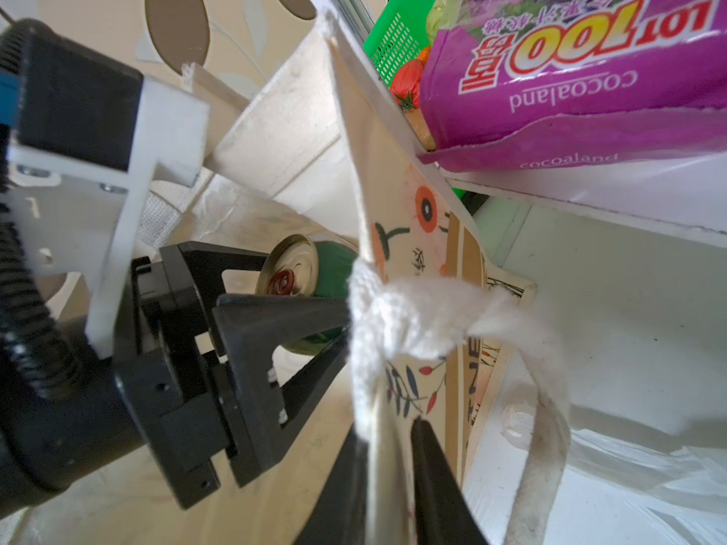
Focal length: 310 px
Would the green-gold drink can at x=306, y=274 have a bigger row number than the purple snack packet at x=604, y=85 in an image array where row 0 is the top?
Answer: Yes.
With the camera held level facing north, which way from centre lies the purple snack packet at x=604, y=85, west or east?
Answer: East.
Which side of the image centre is crowded by the purple snack packet at x=604, y=85, right or left?
Answer: Right.
Would packing the green-gold drink can at x=306, y=274 away shrink the tally of items left of the gripper in the camera's view?
Answer: Yes.
To push the green-gold drink can at x=306, y=274 away from the gripper, which side of it should your hand go on, right or left, as seen from the camera?
Answer: Right.
With only the camera's flash lighting them and equally reflective surfaces, which should I tell someone will look brighter, the green-gold drink can at x=306, y=274 or the purple snack packet at x=604, y=85?
Answer: The purple snack packet.
